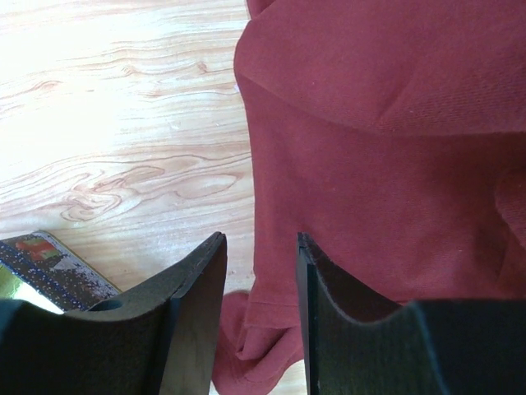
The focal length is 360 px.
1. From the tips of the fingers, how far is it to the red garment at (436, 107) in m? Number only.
0.084
